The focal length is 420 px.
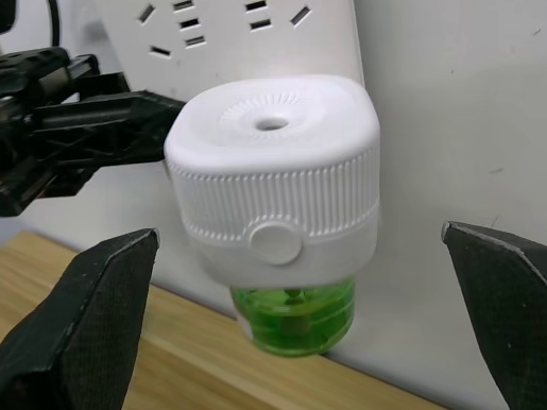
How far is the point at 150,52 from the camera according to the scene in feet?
0.513

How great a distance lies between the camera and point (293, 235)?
0.100m

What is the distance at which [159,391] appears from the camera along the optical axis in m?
0.356

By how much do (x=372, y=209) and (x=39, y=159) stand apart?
13.4 cm

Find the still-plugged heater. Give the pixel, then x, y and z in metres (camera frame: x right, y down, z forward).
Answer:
(273, 171), at (0.000, -0.007, 0.094)

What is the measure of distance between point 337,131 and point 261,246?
33 millimetres

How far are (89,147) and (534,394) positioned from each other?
15.5cm

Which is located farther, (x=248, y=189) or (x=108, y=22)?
(x=108, y=22)

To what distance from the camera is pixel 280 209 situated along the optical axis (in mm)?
98

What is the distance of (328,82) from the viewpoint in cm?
12.5

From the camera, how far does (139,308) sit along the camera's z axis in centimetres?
8.8

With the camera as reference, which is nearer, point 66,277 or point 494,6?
point 66,277

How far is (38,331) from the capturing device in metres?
0.061

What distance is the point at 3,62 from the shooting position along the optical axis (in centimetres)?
16.9

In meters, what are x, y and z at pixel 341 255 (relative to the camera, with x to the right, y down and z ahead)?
(0.017, 0.013, 0.106)

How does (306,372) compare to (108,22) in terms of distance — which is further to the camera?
(306,372)

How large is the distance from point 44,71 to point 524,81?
19.7 cm

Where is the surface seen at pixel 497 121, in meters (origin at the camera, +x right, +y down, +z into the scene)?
(0.096, -0.036, 0.178)
